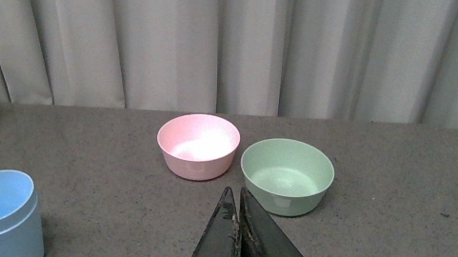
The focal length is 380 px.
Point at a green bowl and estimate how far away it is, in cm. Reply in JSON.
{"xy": [288, 173], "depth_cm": 53.8}
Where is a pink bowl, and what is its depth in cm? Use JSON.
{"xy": [197, 143], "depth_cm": 60.3}
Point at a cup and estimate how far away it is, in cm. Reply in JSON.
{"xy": [0, 205], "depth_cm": 40.1}
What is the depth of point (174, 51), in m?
0.640
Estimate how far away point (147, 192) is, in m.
0.513
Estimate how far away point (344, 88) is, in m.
0.677
